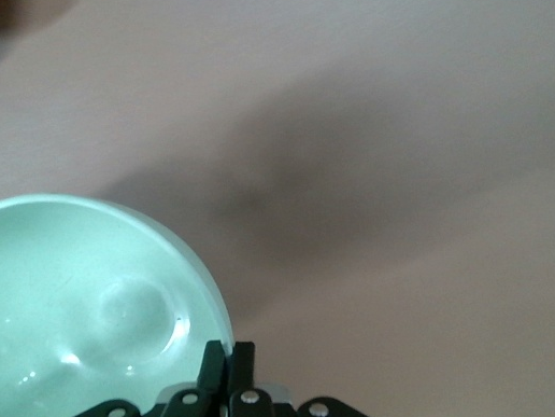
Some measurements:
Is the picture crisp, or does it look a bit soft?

A bit soft and grainy

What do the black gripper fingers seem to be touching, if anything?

The rim of the bowl, it appears

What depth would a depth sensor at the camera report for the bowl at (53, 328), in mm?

197 mm

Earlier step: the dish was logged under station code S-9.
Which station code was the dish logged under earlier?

S-9

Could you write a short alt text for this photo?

A pale mint-green bowl beside black gripper fingers, over a plain surface with a soft shadow.

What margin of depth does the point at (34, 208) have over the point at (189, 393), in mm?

47 mm

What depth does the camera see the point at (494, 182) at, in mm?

263 mm

